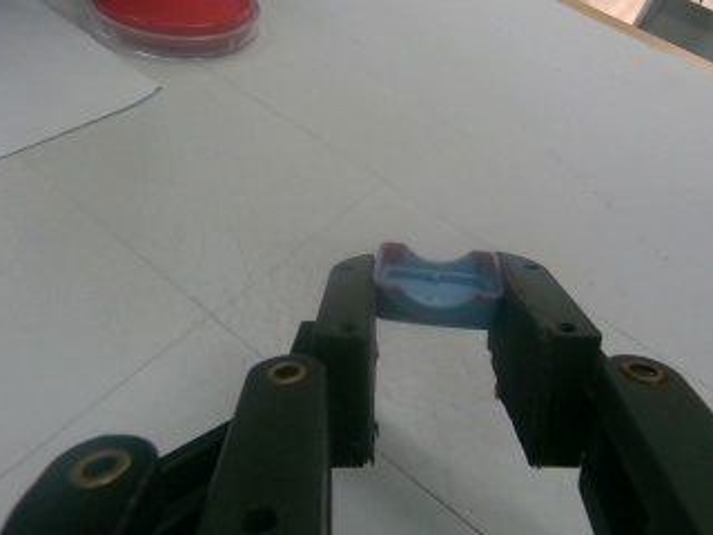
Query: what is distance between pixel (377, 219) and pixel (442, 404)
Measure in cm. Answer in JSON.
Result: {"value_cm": 7.7}
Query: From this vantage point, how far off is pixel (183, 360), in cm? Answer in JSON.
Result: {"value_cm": 13.8}
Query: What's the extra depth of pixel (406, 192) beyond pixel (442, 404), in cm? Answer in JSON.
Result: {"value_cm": 5.9}
